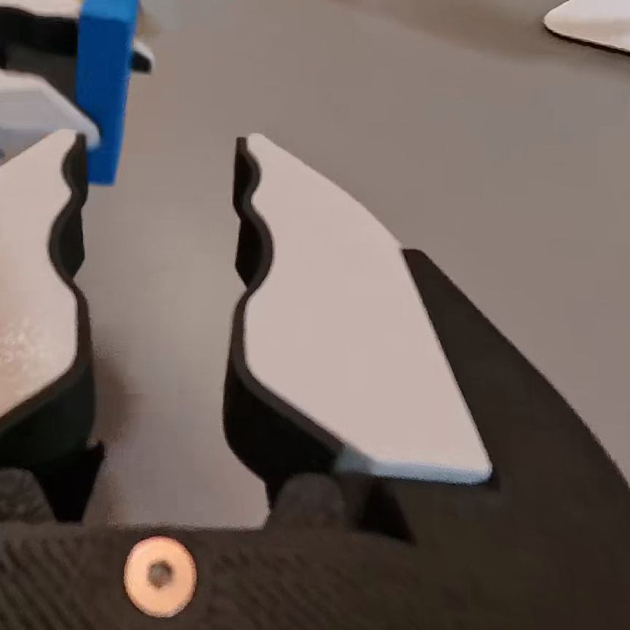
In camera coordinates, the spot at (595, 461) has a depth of 0.080 metres.
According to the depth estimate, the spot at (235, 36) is 0.451 metres from the camera.
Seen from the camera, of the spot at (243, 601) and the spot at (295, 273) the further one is the spot at (295, 273).
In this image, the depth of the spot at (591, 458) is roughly 0.080 metres.
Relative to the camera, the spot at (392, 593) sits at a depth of 0.060 metres.
